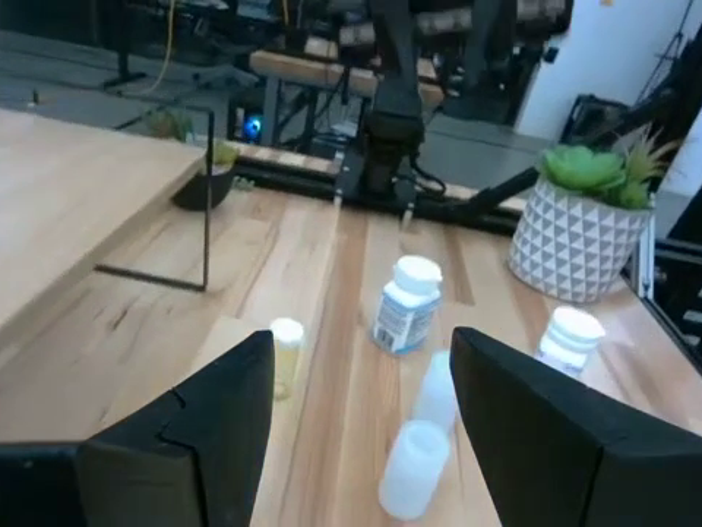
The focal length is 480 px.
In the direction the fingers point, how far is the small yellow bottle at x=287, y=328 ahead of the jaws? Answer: 8.7 inches.
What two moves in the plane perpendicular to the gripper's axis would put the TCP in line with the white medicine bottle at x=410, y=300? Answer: 2.7 inches to the right, 4.4 inches down.
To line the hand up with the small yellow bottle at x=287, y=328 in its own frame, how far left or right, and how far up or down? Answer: 1.4 inches to the left, 4.2 inches down.
